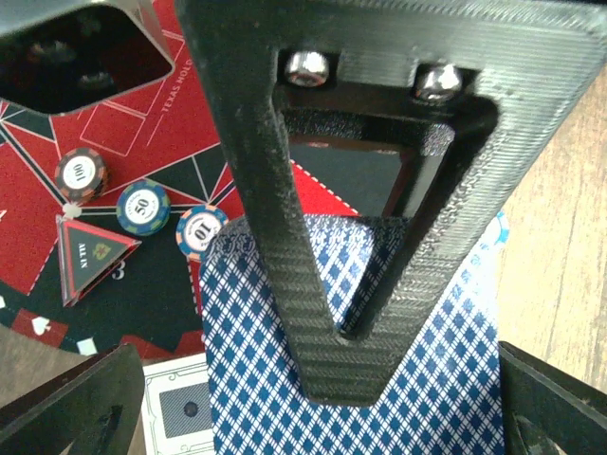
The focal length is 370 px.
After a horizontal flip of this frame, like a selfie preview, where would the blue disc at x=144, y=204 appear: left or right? right
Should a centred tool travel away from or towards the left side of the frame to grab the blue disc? towards
